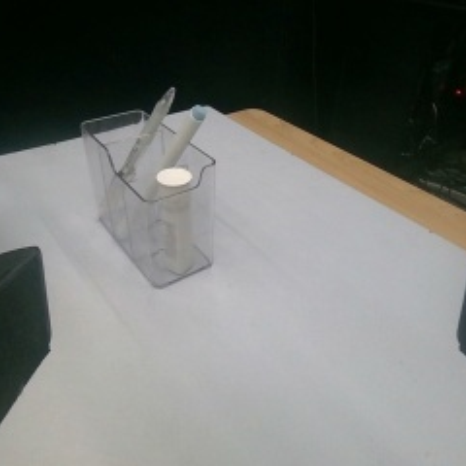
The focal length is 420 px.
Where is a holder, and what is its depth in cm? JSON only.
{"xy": [166, 220], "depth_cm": 31.5}
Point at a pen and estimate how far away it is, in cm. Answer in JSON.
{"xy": [164, 105], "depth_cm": 35.6}
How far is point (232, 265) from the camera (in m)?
0.375
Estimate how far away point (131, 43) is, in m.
1.089
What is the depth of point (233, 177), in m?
0.500
